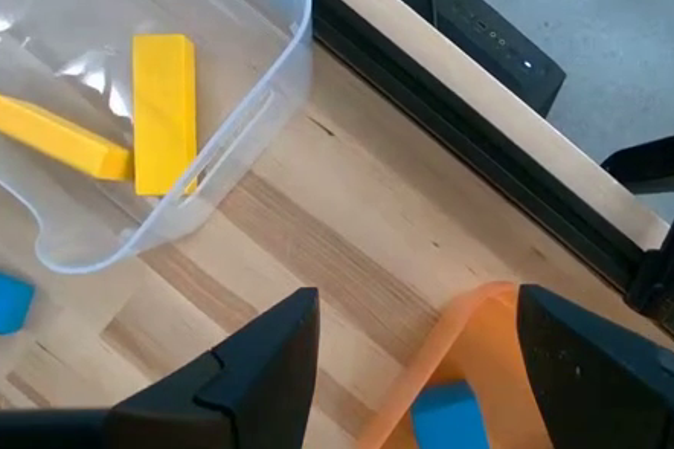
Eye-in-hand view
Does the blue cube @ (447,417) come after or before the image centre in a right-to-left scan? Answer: Before.
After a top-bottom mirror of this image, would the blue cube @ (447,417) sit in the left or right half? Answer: Right.
